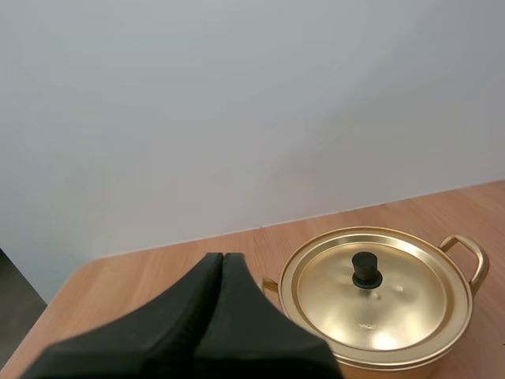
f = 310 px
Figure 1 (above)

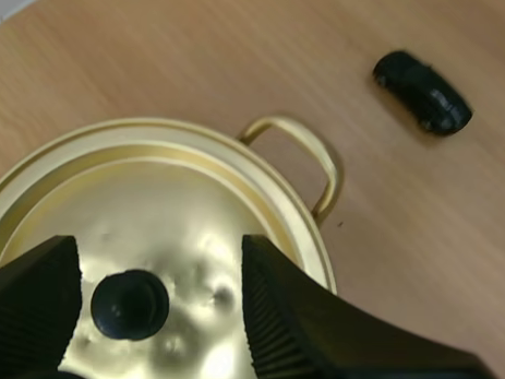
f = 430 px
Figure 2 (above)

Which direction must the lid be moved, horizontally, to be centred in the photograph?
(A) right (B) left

A

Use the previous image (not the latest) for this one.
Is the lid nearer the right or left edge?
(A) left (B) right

B

